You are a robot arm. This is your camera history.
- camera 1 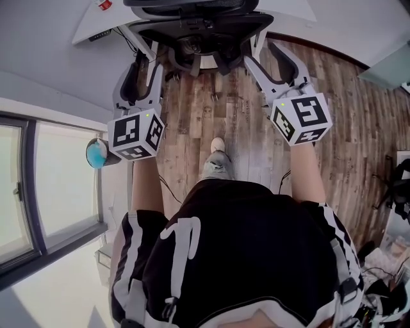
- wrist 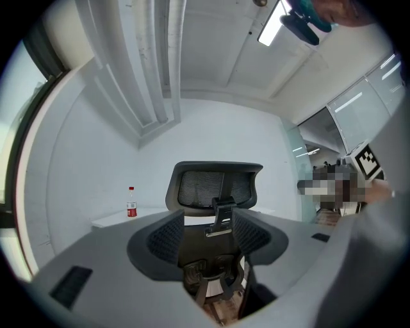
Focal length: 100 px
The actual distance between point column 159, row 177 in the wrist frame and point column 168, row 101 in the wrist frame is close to one hundred twenty-four centimetres.
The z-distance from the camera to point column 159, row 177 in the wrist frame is one hundred four centimetres.
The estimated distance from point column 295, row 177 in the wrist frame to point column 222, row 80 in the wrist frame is two hundred fifty-two centimetres.
